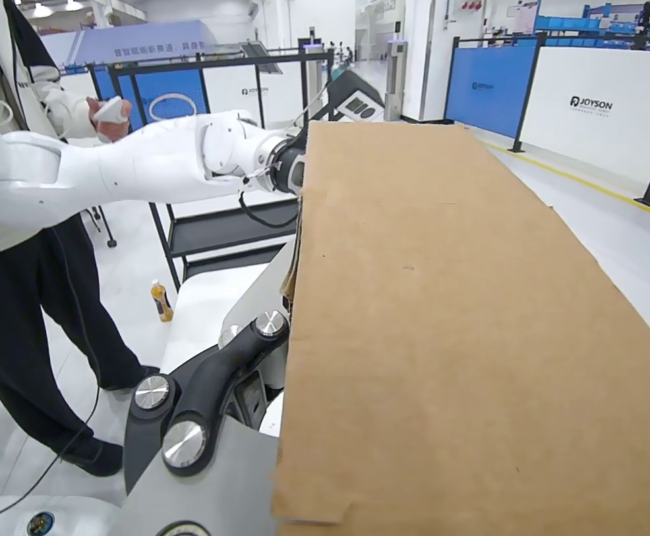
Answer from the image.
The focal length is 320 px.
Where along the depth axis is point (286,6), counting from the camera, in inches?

166.5 in

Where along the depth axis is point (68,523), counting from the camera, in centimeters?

60.2 cm

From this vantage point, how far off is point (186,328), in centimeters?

55.4 cm

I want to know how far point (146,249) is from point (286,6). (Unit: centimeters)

435.8 cm

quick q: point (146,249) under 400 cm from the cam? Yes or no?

Yes

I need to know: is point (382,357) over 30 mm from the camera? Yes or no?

Yes

